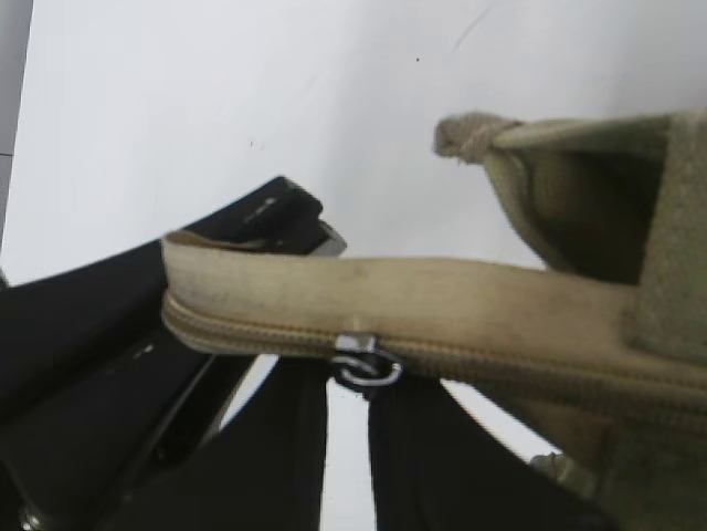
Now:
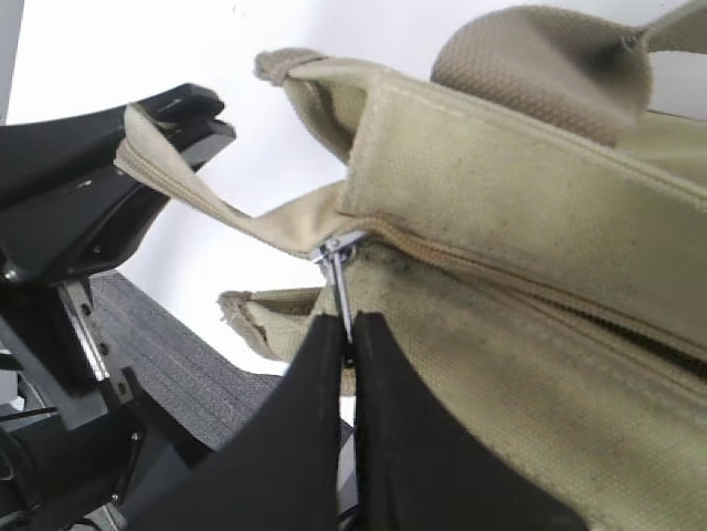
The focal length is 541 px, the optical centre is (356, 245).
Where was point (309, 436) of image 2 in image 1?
on the gripper
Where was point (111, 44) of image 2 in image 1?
[109, 185]
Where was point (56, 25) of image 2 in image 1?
[46, 174]
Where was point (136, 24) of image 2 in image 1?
[137, 159]
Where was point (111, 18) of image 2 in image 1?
[107, 157]
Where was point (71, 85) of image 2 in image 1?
[65, 235]
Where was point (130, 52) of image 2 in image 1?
[133, 189]
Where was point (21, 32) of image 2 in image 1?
[5, 187]
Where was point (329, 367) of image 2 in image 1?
on the gripper
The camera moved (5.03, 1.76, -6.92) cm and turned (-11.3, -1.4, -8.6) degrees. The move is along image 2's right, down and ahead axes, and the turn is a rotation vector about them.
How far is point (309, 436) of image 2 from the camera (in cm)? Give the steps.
Match in image 1: it moves with the camera, so can't triangulate
Estimated depth: about 7.4 cm
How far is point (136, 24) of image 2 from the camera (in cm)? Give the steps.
Match in image 1: (137, 159)
Lens distortion: small
Without the rotation = (137, 159) rotated by (11.3, 1.4, 8.6) degrees = (164, 13)
Shift in x = 164 - 136 = 28 px
Pixels from centre = 164 - 356 = -192 px
Depth = (focal length * move right - pixels from centre * move ahead) / shift = (541 * 5.03 - (-192) * (-6.92)) / 28 = (2721.23 - 1328.64) / 28 = 1392.59 / 28 = 49.7 cm
